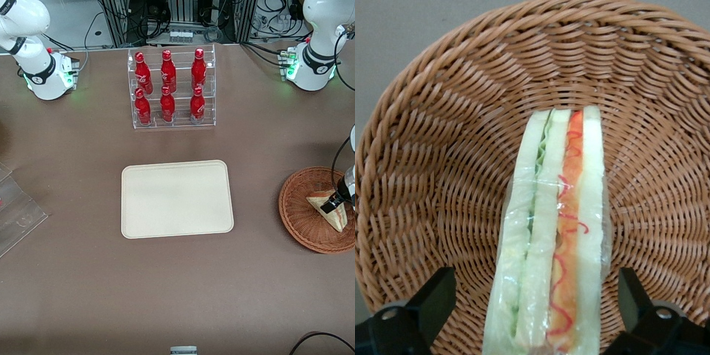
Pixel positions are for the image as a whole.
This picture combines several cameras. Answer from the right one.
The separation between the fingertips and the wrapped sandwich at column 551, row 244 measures 3.8cm.
